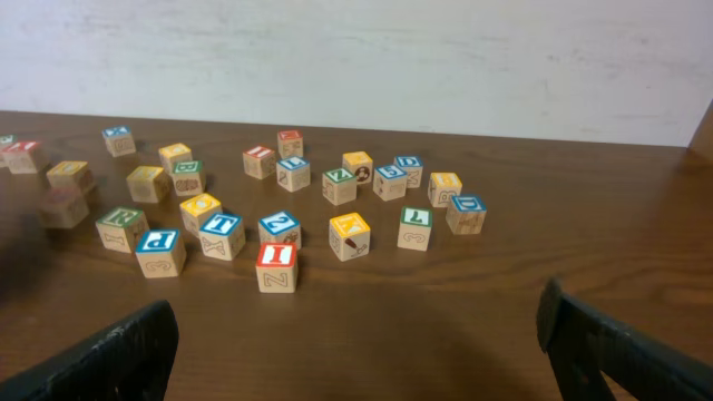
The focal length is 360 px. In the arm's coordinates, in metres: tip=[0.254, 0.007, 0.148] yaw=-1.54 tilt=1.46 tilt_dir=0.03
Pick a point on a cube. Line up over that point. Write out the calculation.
Cube: at (350, 232)
Spot straight below the gripper: below the picture
Offset right in the picture ≈ -0.001 m
Offset up in the picture ≈ 0.203 m
Picture right, in the arm's axes = (cos(yaw), sin(yaw)) = (cos(-1.54), sin(-1.54)) = (0.031, -1.000)
Picture up, in the arm's axes = (-sin(yaw), cos(yaw)) = (1.000, 0.031)
Move = offset right * picture right + offset up * picture up = -0.001 * (0.031, -1.000) + 0.203 * (1.000, 0.031) = (0.203, 0.007) m
Goal = tip + move = (0.254, 0.007) + (0.203, 0.007) = (0.457, 0.014) m
Distance to move = sqrt(0.203^2 + 0.007^2) = 0.203 m
Lined up before moving (within 0.02 m)? 0.203 >= 0.02, so no
